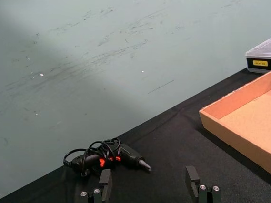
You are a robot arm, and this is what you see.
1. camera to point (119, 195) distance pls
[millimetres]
about 293 millimetres
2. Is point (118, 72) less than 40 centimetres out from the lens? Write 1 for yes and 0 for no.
0
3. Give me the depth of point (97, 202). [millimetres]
about 132 millimetres
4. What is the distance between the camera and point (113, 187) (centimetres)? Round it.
about 31 centimetres
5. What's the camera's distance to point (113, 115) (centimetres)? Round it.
about 73 centimetres
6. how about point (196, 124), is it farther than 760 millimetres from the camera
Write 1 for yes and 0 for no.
0
